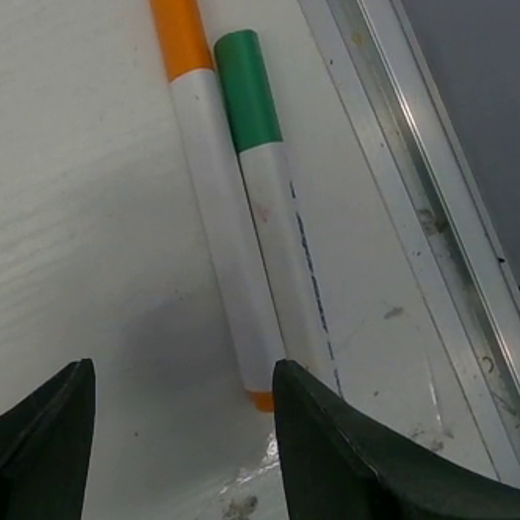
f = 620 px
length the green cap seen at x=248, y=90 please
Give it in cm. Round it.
3 centimetres
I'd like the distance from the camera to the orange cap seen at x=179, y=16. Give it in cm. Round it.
16 centimetres
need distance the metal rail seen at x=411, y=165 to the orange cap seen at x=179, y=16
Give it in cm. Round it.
9 centimetres
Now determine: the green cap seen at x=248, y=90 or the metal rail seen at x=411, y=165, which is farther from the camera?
The metal rail
